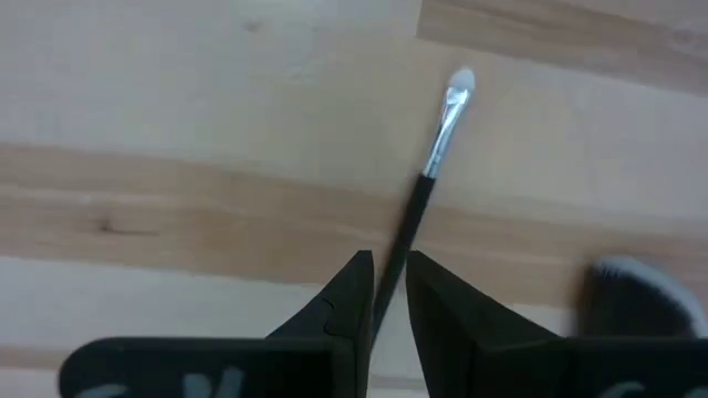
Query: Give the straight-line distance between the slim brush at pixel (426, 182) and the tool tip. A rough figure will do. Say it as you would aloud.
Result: Thirty-five millimetres
